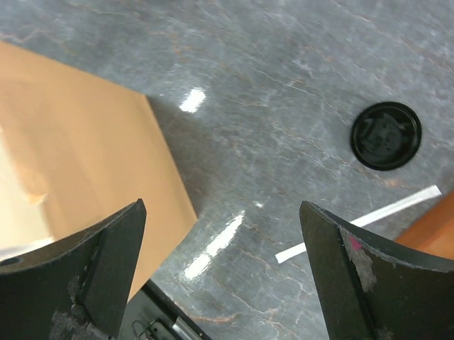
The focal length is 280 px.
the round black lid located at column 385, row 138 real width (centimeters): 8.7
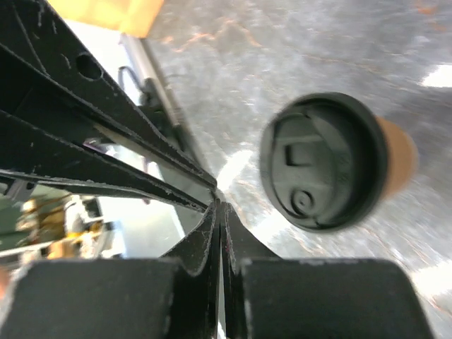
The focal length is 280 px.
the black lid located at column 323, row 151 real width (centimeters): 7.8
